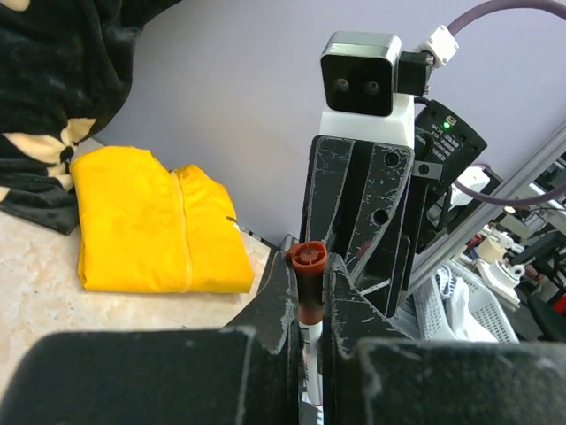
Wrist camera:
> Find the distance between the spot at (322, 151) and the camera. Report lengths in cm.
21.7 centimetres
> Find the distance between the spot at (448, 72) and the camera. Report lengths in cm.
65.7 centimetres
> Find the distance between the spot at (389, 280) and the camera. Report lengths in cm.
21.6 centimetres
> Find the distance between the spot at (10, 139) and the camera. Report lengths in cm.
53.2 centimetres
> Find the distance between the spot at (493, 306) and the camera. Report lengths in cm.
97.6 centimetres
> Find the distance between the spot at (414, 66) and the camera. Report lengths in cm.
20.5 centimetres
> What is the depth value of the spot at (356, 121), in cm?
22.8 centimetres
